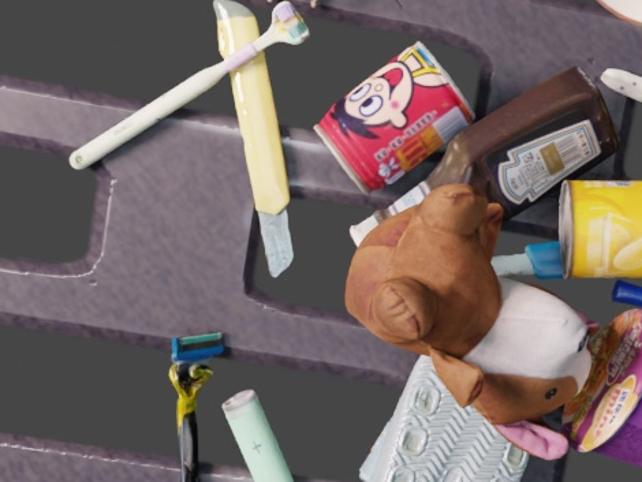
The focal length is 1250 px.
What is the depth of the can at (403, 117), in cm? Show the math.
Opposite edges: (339, 163), (451, 77)
Real size across the line of sight: about 9.7 cm
Apparent size = sqrt((451 - 339)^2 + (163 - 77)^2) = 141 px
Depth = focal length * real size / apparent size = 1250 * 9.7 / 141 = 86.0 cm
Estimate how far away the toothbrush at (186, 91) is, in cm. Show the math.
Opposite edges: (77, 169), (297, 10)
Real size across the line of sight: about 18.6 cm
Apparent size = sqrt((297 - 77)^2 + (169 - 10)^2) = 271 px
Depth = focal length * real size / apparent size = 1250 * 18.6 / 271 = 85.8 cm
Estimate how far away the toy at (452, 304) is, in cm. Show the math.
Opposite edges: (349, 266), (567, 445)
Real size across the line of sight: about 18.7 cm
Apparent size = sqrt((567 - 349)^2 + (445 - 266)^2) = 282 px
Depth = focal length * real size / apparent size = 1250 * 18.7 / 282 = 82.9 cm
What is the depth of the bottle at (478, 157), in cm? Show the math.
Opposite edges: (356, 245), (602, 94)
Real size across the line of sight: about 20.1 cm
Apparent size = sqrt((602 - 356)^2 + (245 - 94)^2) = 289 px
Depth = focal length * real size / apparent size = 1250 * 20.1 / 289 = 86.9 cm
